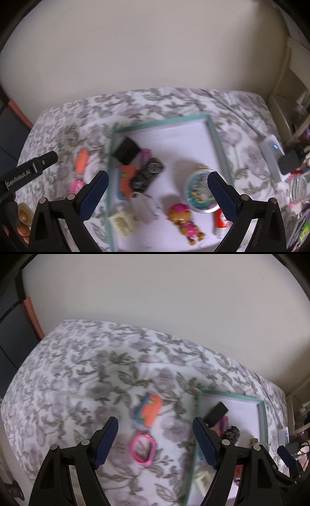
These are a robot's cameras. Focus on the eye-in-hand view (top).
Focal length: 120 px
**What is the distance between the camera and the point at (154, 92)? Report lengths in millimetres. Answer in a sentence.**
The distance from the camera to the point at (154, 92) is 364 millimetres.

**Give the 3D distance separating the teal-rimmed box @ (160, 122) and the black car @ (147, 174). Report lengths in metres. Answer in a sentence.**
The teal-rimmed box @ (160, 122) and the black car @ (147, 174) sit about 0.120 metres from each other.

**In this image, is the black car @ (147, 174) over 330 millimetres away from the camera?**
nope

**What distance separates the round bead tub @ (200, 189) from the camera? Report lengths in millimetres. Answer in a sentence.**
Along the camera's viewing axis, the round bead tub @ (200, 189) is 157 millimetres out.

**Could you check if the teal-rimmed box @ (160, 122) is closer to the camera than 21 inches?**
yep

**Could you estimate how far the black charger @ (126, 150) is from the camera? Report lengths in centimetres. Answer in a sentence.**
The black charger @ (126, 150) sits 22.1 centimetres from the camera.

